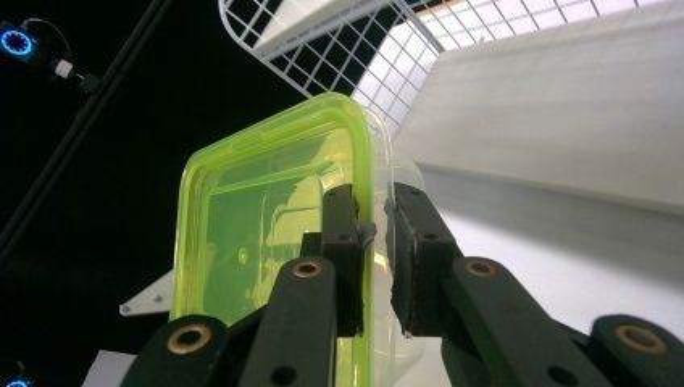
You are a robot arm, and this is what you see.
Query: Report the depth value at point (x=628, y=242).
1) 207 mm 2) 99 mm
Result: 1
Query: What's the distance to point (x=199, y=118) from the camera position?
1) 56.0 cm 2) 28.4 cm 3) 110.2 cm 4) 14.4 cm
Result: 3
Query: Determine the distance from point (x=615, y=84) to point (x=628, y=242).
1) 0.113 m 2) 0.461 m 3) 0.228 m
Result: 1
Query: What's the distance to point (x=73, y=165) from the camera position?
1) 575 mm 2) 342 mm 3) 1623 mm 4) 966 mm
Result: 4
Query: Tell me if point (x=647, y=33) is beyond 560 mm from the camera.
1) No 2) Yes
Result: 1
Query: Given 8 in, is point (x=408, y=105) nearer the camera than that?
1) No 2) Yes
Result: 1
